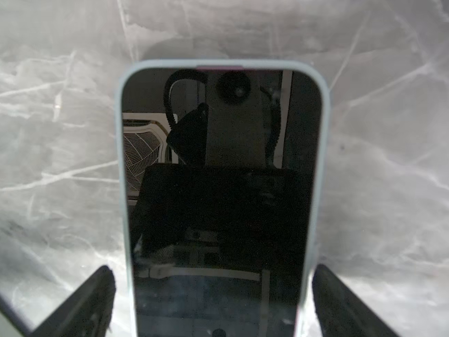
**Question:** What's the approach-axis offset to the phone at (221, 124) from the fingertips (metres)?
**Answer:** approximately 0.02 metres

